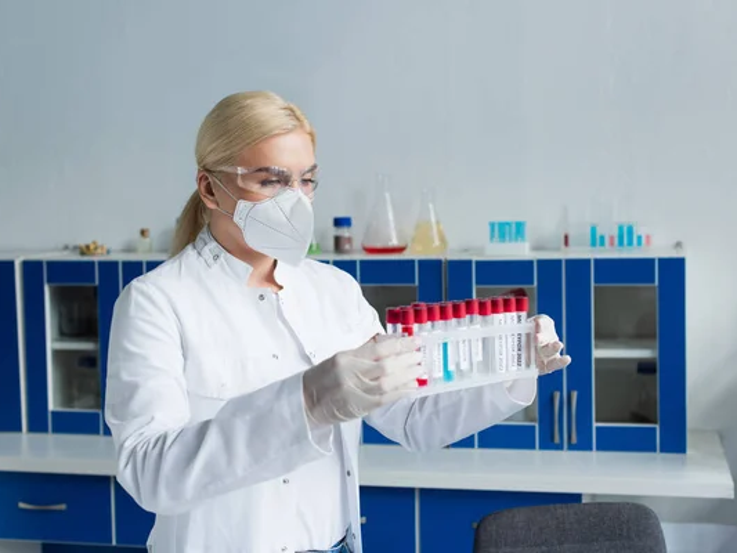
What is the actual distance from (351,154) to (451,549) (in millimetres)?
1272

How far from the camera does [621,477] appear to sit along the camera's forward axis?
102 inches

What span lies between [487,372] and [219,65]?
1982mm

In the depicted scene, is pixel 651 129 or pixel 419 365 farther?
pixel 651 129

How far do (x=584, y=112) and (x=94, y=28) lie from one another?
5.46ft

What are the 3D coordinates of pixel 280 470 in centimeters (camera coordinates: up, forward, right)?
(-26, 130, -12)

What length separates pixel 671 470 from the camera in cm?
265

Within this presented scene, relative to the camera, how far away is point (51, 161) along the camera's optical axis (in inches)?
135

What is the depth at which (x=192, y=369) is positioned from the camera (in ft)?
5.18

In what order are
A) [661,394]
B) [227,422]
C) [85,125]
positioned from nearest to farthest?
1. [227,422]
2. [661,394]
3. [85,125]

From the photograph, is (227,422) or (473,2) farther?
(473,2)

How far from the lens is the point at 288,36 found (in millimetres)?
3203

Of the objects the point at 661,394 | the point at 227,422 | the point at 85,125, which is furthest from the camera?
the point at 85,125

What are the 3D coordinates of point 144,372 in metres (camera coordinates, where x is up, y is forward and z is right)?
(-0.14, 1.46, -0.33)

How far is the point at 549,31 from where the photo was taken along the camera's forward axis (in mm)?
3044

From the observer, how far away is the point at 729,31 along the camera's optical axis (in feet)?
9.67

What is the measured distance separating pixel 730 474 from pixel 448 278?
3.21 feet

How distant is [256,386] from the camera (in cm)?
162

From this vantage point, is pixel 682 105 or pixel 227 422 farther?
pixel 682 105

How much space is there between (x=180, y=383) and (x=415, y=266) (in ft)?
4.83

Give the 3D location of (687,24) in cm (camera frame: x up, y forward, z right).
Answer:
(76, 296, 96)

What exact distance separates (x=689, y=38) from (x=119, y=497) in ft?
7.15

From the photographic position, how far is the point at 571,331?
9.21ft
